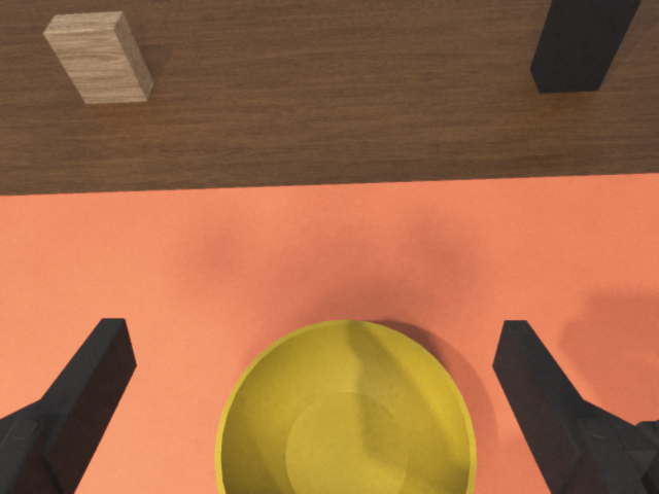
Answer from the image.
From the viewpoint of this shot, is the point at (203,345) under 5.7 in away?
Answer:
No.
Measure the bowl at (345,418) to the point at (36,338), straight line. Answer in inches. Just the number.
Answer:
8.7
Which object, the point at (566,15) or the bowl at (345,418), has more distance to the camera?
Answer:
point at (566,15)
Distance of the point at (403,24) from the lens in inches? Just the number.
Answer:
84.2
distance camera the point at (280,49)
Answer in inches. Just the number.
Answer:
82.1
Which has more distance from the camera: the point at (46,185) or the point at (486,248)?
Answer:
point at (46,185)
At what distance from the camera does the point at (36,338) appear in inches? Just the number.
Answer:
12.5
